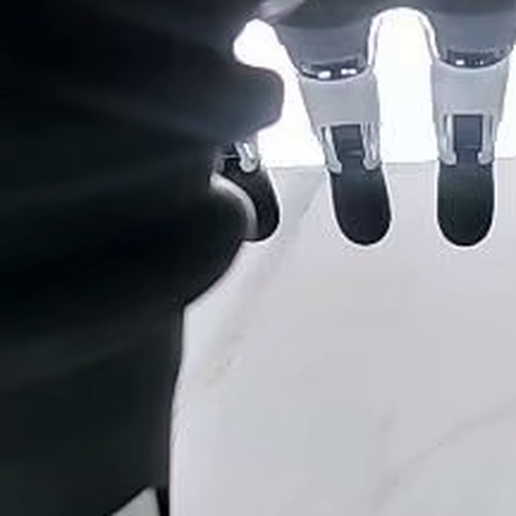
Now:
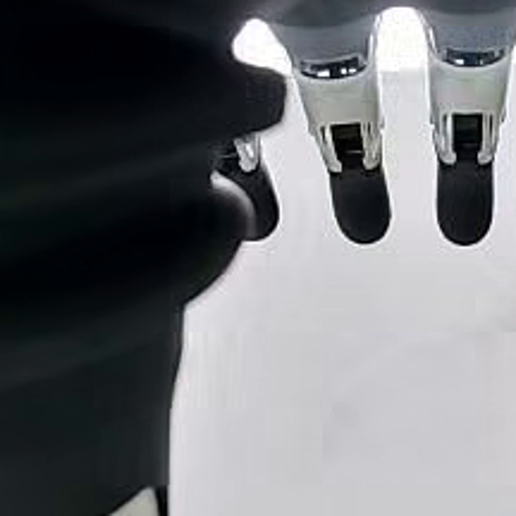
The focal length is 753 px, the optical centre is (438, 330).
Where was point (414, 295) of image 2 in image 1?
[456, 358]
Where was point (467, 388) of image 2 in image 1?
[504, 445]
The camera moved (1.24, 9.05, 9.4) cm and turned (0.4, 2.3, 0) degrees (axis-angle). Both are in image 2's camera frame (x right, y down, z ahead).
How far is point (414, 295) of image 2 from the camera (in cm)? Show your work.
Match in image 1: (456, 358)
Lens distortion: small
Without the rotation = (456, 358) rotated by (-0.4, -2.3, 0) degrees = (426, 363)
Disparity in y = 363 - 295 = 68 px
Pixels from centre = 363 - 330 = 33 px
Depth = (focal length × move down - pixels from centre × move ahead) / disparity = (753 × 9.05 - 33 × 9.4) / 68 = (6814.65 - 310.2) / 68 = 6504.45 / 68 = 95.7 cm
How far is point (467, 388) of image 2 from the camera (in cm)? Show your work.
Match in image 1: (504, 445)
Lens distortion: small
Without the rotation = (504, 445) rotated by (-0.4, -2.3, 0) degrees = (474, 450)
Disparity in y = 450 - 388 = 62 px
Pixels from centre = 450 - 330 = 120 px
Depth = (focal length × move down - pixels from centre × move ahead) / disparity = (753 × 9.05 - 120 × 9.4) / 62 = (6814.65 - 1128) / 62 = 5686.65 / 62 = 91.7 cm
